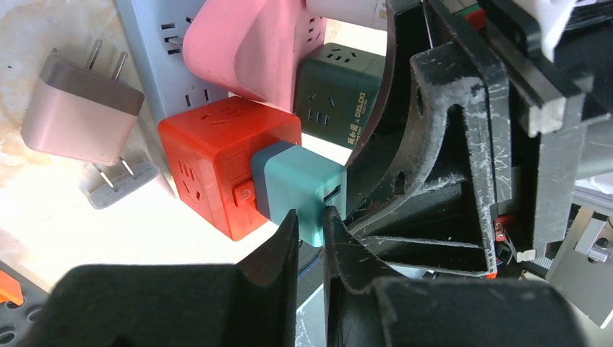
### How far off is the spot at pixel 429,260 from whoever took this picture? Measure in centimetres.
I'd estimate 14.3 cm.

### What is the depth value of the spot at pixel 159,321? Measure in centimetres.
Around 3.0 cm.

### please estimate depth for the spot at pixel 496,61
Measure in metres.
0.072 m, roughly.

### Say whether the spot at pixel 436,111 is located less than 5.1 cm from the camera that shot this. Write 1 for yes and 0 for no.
0

